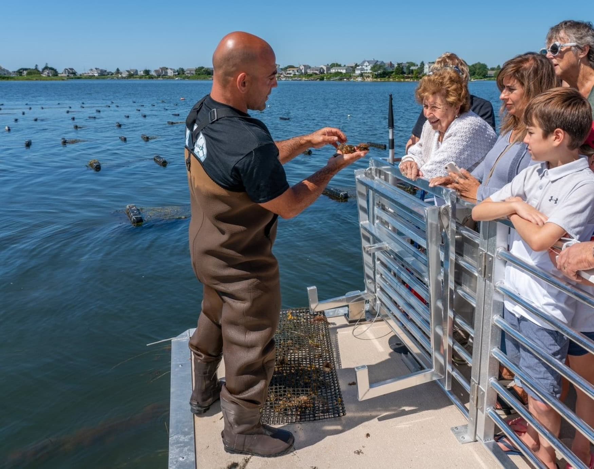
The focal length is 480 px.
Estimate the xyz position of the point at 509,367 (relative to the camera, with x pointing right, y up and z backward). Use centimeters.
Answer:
(120, -75, -273)

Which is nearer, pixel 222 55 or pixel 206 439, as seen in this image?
pixel 222 55

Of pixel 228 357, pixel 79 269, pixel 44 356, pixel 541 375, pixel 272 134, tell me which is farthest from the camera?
pixel 272 134

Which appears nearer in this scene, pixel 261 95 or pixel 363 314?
pixel 261 95

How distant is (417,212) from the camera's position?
3.23 meters

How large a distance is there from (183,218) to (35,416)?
794cm

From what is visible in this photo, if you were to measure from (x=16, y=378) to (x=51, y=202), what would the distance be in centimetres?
992

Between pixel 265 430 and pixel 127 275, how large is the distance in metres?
7.19

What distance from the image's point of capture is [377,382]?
344cm

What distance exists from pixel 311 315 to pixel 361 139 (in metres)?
24.0

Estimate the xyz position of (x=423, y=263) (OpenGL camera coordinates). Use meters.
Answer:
(0.89, -0.20, -3.40)

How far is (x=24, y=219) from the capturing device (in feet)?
43.1

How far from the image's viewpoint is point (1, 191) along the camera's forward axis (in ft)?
53.9

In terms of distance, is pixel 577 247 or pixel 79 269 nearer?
pixel 577 247

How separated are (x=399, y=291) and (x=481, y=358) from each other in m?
1.09

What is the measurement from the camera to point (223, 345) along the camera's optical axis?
10.5 ft

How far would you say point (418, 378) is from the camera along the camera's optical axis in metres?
3.40

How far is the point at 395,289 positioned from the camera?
13.3 feet

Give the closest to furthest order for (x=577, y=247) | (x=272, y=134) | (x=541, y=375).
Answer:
(x=577, y=247), (x=541, y=375), (x=272, y=134)

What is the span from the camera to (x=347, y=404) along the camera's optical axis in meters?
3.61

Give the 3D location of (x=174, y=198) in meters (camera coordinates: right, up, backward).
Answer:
(-4.00, 1.17, -15.74)

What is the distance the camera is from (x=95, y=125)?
38.4 meters

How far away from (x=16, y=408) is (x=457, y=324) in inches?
213
